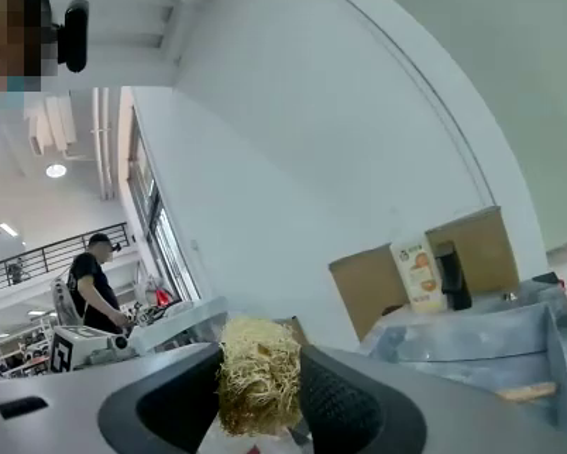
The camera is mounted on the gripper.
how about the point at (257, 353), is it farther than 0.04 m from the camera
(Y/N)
Y.

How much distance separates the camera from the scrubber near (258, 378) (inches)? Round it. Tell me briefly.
Seen from the camera, the scrubber near (258, 378) lies at a depth of 3 in.

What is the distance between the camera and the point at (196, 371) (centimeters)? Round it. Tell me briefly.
Relative to the camera, the point at (196, 371) sits at a depth of 7 cm.

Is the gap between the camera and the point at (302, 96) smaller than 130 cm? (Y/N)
Y.

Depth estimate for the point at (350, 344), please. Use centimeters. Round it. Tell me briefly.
The z-distance from the camera to the point at (350, 344) is 86 cm.

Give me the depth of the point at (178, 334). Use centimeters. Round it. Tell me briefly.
The camera sees the point at (178, 334) at a depth of 101 cm.

